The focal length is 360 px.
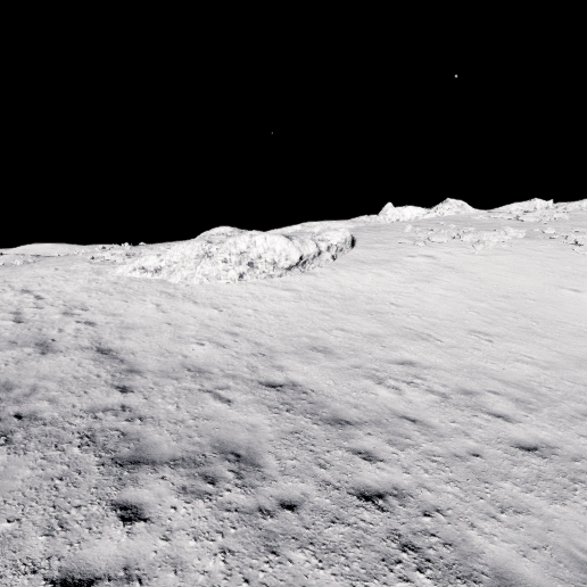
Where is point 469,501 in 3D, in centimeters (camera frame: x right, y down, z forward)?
(291, 344, 606)

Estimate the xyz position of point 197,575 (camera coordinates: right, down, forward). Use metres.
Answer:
(-1.14, 3.35, 4.38)

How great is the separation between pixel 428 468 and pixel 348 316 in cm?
903

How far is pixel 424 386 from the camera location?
1008 cm

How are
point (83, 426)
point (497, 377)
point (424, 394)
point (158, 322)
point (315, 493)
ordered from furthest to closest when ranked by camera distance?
point (158, 322) > point (497, 377) > point (424, 394) > point (83, 426) > point (315, 493)

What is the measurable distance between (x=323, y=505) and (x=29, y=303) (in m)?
17.3

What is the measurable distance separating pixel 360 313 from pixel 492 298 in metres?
6.81

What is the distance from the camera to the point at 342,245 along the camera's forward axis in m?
24.3

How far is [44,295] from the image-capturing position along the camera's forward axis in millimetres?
18295

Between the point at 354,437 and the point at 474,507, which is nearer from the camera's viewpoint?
the point at 474,507

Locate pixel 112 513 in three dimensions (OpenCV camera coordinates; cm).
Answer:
(-254, 308, 514)

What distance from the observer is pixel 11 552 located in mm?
4461

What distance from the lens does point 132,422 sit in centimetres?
750

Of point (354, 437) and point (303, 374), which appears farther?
point (303, 374)

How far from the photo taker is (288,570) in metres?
4.53

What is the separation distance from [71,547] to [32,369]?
22.3 ft

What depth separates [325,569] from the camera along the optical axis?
459cm

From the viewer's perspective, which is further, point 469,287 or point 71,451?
point 469,287

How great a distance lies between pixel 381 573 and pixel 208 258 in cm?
1782

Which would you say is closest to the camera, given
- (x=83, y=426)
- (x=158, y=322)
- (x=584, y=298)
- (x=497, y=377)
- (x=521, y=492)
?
(x=521, y=492)

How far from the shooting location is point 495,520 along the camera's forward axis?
18.7ft

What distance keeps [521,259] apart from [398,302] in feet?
35.8

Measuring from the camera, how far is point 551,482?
6.71m
